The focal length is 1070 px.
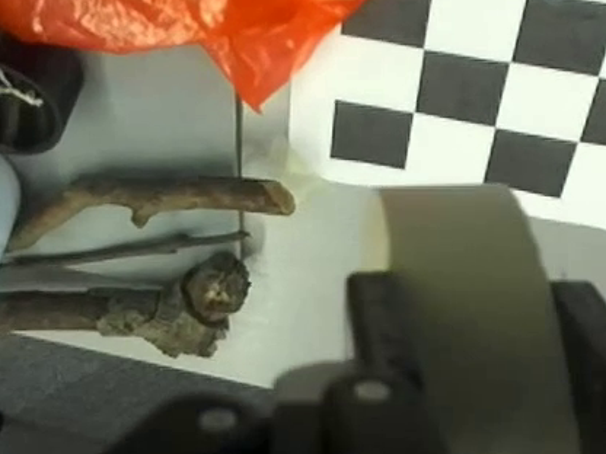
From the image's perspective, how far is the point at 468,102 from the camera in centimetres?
51.7

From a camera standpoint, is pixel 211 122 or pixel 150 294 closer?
pixel 211 122

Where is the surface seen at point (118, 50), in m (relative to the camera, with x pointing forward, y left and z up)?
(0.506, 0.088, 0.085)

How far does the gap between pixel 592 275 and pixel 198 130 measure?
22.6 centimetres

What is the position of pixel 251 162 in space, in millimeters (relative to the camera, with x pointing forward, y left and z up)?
(576, 28, 35)

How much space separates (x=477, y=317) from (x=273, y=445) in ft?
0.160

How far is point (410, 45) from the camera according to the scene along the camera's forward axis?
1.644ft

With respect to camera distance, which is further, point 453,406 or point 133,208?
point 133,208

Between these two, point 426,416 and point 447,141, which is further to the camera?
point 447,141

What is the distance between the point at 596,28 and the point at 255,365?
342mm

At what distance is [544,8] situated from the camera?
47.2 centimetres

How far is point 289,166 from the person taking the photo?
0.573 meters

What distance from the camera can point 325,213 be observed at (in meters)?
0.593

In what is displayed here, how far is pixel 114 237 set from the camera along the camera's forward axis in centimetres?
63.2

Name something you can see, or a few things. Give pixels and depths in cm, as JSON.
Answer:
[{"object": "tape", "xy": [478, 312], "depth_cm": 16.3}]

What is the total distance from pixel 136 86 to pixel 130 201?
6.9 cm

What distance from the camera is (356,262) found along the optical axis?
618mm

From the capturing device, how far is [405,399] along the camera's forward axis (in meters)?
0.126
